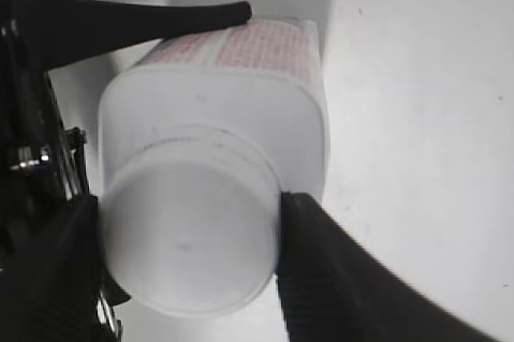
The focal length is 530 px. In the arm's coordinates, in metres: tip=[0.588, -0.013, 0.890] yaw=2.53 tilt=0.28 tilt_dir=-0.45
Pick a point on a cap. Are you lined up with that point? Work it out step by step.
Cap: pixel (189, 244)
Going straight down, the gripper lands at: (191, 233)
Gap right in the image ≈ 0.004 m
Gap up in the image ≈ 0.010 m, ignoring height (the point only appears below the landing spot because of the viewpoint)
Image right, in the arm's axes = (cos(yaw), sin(yaw)) = (cos(2.53), sin(2.53)) = (-0.819, 0.574)
Image up, in the arm's axes = (-sin(yaw), cos(yaw)) = (-0.574, -0.819)
Move = gap right * image right + gap up * image up = 0.004 * (-0.819, 0.574) + 0.010 * (-0.574, -0.819) = (-0.009, -0.006) m
Target = tip + move = (0.588, -0.013) + (-0.009, -0.006) = (0.579, -0.019) m
Length of the move = sqrt((-0.009)^2 + (-0.006)^2) = 0.011 m
Lined up (within 0.02 m)? 0.011 < 0.02, so yes
